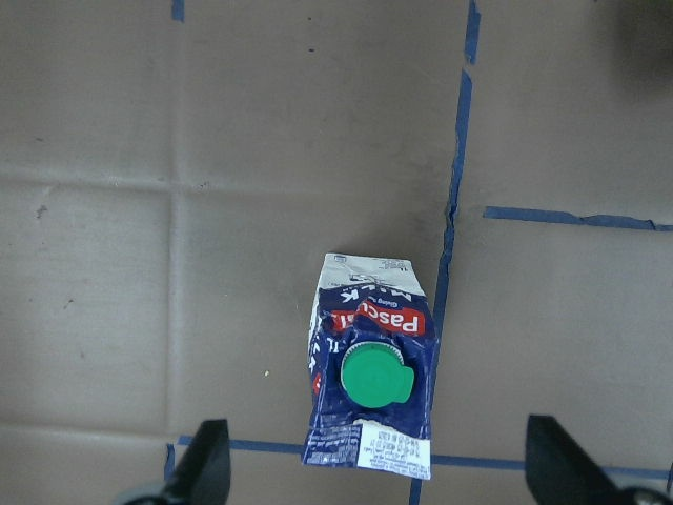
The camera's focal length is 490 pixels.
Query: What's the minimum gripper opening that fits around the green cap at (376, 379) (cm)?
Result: Roughly 3.6 centimeters.
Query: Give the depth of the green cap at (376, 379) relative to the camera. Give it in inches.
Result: Roughly 9.5 inches.
